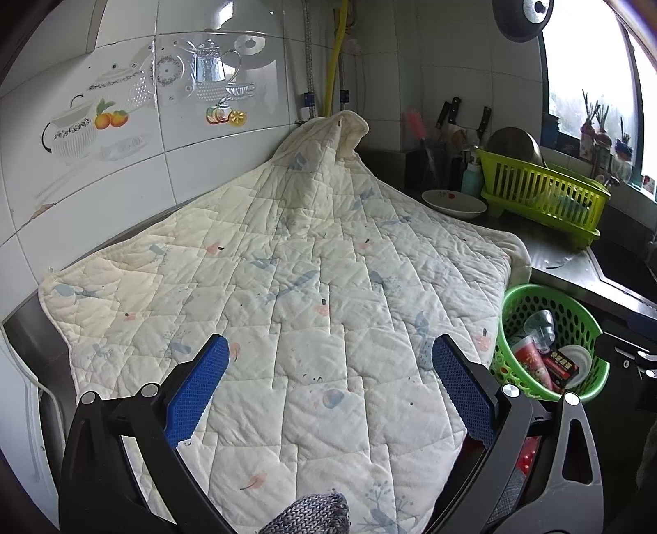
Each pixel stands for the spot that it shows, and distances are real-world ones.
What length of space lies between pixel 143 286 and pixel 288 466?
1.220 feet

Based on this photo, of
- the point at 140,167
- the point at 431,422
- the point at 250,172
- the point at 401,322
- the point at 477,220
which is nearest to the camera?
the point at 431,422

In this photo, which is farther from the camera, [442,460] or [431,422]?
[431,422]

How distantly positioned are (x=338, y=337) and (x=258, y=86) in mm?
543

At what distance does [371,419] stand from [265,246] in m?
0.367

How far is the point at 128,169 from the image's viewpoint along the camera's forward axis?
0.307 metres

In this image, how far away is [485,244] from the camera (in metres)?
0.441

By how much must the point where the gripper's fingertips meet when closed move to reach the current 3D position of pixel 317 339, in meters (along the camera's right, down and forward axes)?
(-0.015, 0.051, 0.156)

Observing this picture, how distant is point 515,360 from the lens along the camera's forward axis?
266 mm

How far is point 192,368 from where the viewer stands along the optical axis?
0.078 meters

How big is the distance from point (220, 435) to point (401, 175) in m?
0.813

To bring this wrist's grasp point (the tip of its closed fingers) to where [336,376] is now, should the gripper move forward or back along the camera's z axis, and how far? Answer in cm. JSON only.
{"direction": "forward", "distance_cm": 11.2}

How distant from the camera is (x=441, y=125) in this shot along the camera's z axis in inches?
31.28

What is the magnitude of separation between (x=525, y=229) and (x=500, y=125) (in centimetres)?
43.3

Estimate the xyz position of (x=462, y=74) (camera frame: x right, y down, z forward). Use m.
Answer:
(0.484, -0.699, 0.632)

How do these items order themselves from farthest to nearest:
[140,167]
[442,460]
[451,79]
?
1. [451,79]
2. [140,167]
3. [442,460]

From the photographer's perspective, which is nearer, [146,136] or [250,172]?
[146,136]

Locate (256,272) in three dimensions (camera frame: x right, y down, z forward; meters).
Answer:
(-0.123, 0.012, 0.407)

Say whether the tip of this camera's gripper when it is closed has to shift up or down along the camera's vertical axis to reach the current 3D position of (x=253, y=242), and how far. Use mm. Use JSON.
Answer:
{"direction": "up", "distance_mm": 79}

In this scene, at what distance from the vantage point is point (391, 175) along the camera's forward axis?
79.1cm

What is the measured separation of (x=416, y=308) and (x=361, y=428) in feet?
0.577

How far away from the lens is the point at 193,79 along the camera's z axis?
0.331 meters

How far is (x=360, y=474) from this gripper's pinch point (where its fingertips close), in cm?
14.1

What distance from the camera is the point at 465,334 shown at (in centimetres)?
27.2

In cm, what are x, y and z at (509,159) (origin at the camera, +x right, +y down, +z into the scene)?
(44.6, -26.3, 47.5)

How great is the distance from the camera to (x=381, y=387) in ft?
0.749

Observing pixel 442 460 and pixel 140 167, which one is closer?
pixel 442 460
